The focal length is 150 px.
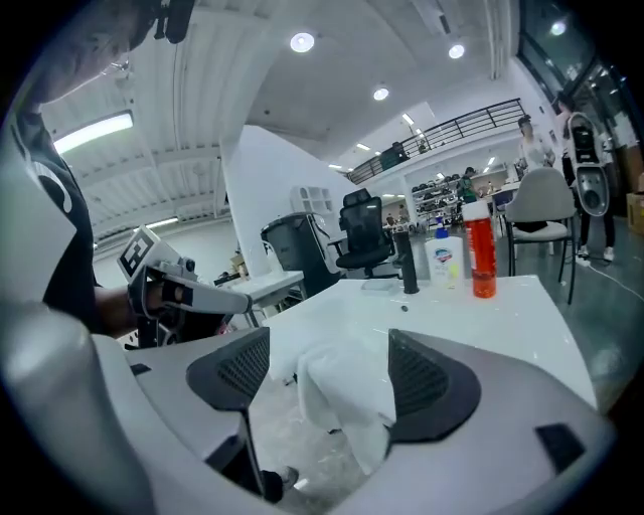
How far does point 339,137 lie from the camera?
223.02 inches

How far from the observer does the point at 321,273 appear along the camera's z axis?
1.715m

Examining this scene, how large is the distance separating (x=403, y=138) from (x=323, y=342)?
744.9cm

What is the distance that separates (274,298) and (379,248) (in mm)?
1095

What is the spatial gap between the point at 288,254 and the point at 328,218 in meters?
2.147

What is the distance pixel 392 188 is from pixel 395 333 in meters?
6.970

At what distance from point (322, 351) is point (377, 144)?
25.110 ft

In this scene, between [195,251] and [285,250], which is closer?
[285,250]

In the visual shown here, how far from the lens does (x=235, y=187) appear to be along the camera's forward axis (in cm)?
166.3

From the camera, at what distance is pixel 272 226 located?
161.9cm

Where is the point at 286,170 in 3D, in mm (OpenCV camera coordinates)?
(-855, -1890, 3027)

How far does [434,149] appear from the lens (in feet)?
13.017

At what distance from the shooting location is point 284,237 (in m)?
1.578

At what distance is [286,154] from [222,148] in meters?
1.858

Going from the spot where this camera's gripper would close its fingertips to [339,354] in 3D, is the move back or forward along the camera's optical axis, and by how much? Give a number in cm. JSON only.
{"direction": "forward", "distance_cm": 14.4}

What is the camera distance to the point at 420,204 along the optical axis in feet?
16.728

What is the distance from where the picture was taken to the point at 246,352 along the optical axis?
0.215ft

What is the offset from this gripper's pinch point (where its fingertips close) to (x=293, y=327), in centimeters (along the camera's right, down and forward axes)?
(-8.0, 14.2, 28.0)

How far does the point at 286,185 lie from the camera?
2.985 meters

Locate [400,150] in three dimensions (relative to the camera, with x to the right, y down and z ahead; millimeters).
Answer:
(3028, -4227, 4953)

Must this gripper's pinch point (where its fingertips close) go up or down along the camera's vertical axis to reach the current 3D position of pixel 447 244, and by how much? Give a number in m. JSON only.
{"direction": "up", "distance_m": 0.079}

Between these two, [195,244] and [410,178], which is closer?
[195,244]

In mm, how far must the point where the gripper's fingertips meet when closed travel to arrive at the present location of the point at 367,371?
171

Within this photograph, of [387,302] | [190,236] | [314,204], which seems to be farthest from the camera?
[190,236]

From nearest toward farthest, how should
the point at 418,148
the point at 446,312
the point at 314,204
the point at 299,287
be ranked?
the point at 446,312
the point at 299,287
the point at 314,204
the point at 418,148

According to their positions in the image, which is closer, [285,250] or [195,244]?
[285,250]

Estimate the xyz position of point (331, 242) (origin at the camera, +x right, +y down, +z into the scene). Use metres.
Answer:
(0.068, -0.139, 1.583)
